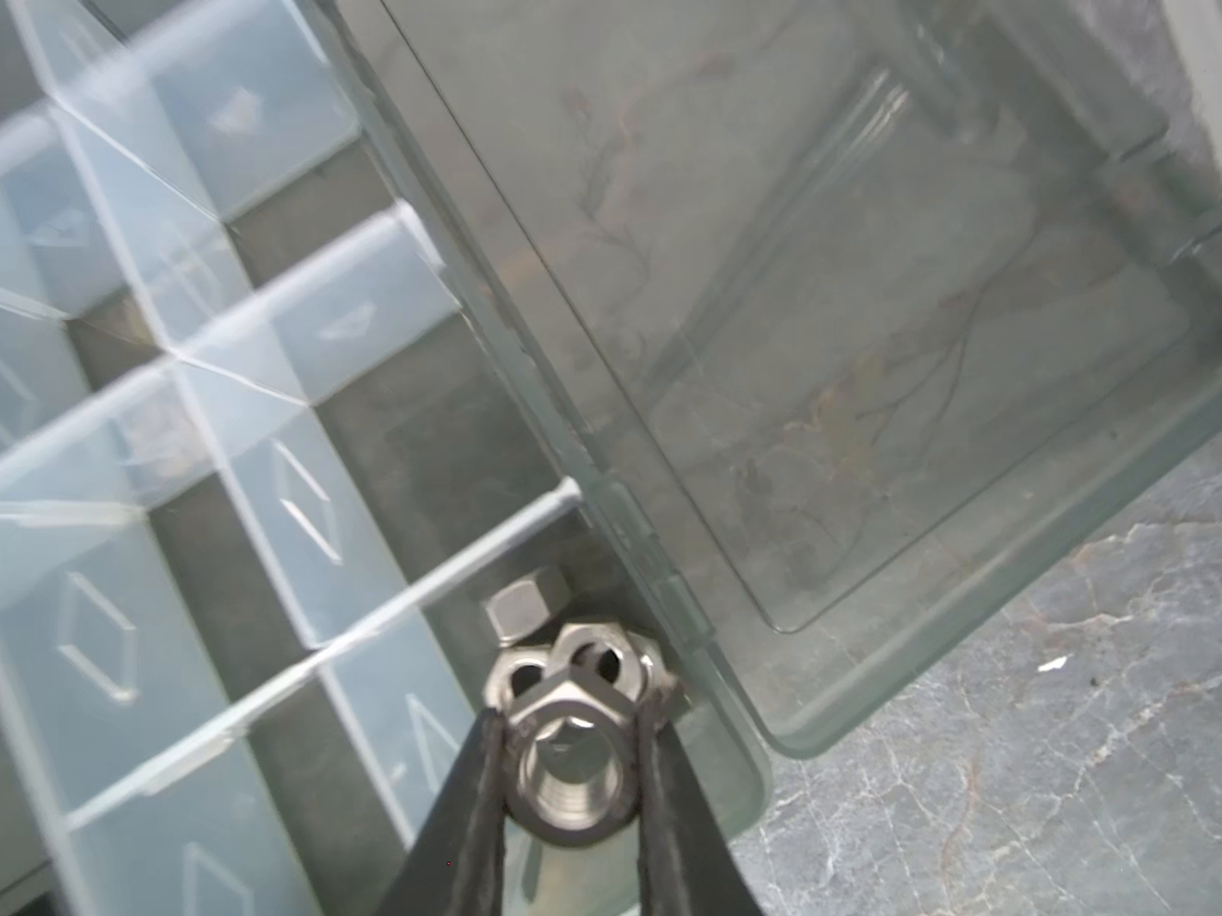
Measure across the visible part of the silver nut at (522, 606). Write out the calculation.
Actual size: about 2.4 cm
Edge pixels: (492, 625), (565, 581)
Size in pixels = sqrt((565 - 492)^2 + (625 - 581)^2) = 85 px
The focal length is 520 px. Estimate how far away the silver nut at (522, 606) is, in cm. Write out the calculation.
Distance = focal length * actual size / size in pixels = 520 * 2.4 / 85 = 14.7 cm
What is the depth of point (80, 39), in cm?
15.2
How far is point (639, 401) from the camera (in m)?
0.169
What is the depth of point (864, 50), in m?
0.180
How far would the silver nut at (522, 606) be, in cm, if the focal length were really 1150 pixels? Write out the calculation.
Distance = focal length * actual size / size in pixels = 1150 * 2.4 / 85 = 32.5 cm
